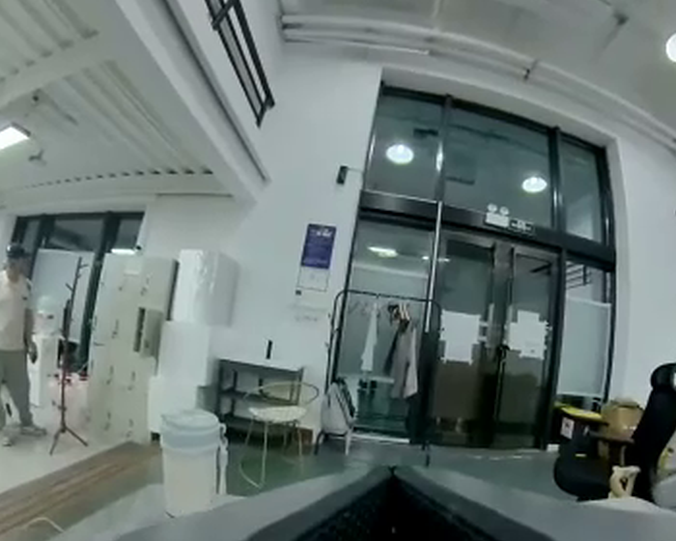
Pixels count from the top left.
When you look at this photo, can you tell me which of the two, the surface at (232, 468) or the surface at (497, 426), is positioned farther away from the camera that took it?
the surface at (497, 426)
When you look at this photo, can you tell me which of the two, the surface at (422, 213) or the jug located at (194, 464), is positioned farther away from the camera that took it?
the surface at (422, 213)
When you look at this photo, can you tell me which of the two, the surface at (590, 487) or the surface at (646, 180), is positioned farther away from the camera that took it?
the surface at (646, 180)
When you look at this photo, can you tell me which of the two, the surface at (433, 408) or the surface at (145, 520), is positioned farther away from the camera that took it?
the surface at (433, 408)
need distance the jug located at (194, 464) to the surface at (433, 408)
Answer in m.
approx. 2.77 meters
